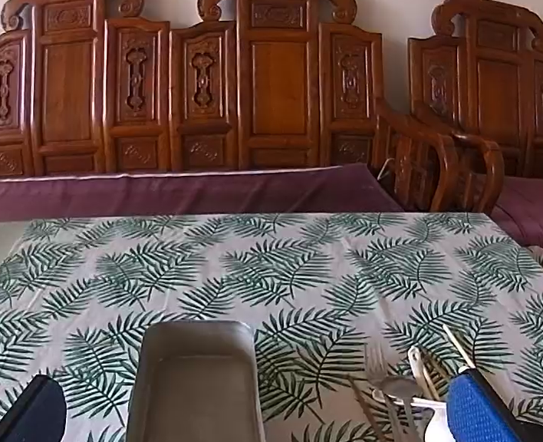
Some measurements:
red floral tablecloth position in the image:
Not in view.
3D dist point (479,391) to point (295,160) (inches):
58
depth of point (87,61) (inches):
57
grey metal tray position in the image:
(198,413)
